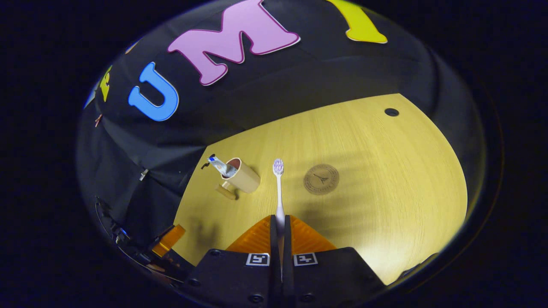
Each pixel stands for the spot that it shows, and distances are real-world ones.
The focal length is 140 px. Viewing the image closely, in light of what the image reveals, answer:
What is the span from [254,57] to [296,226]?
478 millimetres

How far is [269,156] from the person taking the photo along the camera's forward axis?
49.6 centimetres

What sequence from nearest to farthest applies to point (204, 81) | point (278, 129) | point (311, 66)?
point (311, 66)
point (204, 81)
point (278, 129)

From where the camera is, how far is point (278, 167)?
18.4cm

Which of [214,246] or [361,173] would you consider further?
[214,246]

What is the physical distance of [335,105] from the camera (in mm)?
493

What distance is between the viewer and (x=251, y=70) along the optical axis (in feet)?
1.19

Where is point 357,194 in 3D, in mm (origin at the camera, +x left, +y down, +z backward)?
(-188, 95, -261)

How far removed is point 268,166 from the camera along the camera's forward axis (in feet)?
1.53

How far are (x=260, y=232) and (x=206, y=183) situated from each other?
0.59 m

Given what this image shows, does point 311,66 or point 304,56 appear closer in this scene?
point 304,56

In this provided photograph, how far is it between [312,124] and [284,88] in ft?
0.61

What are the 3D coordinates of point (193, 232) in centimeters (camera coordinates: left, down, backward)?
(34.1, 35.5, -41.6)

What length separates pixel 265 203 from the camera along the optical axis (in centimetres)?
37.2

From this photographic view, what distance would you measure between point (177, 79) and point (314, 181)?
0.62m

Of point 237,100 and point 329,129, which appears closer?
point 329,129

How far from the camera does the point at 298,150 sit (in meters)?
0.45

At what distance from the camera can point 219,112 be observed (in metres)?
0.54

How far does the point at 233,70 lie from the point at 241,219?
1.773 feet

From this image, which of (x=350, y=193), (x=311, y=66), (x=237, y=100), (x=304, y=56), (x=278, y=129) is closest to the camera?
(x=350, y=193)

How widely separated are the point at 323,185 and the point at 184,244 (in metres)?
0.64

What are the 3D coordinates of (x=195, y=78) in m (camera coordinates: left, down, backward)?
(0.288, -0.327, -0.351)

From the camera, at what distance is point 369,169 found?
0.28 meters
